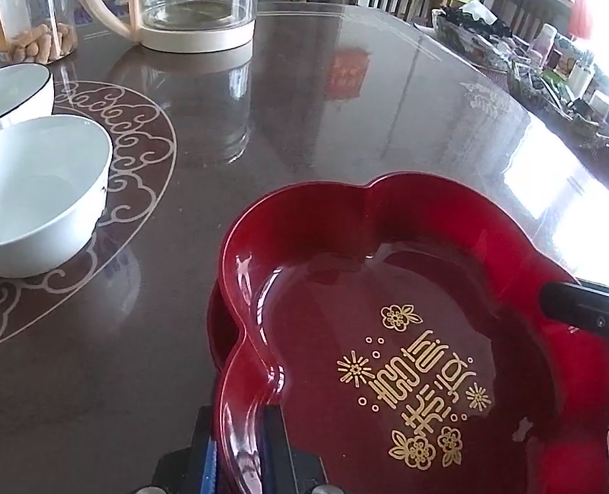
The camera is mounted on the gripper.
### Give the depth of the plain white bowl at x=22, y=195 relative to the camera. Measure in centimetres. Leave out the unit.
20.9

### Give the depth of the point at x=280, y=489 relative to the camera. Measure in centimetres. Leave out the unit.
7.2

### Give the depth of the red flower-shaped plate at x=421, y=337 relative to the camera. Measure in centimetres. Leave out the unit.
16.9

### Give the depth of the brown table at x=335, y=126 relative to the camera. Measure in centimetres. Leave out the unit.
34.3

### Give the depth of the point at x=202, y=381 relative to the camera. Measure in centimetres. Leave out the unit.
18.0

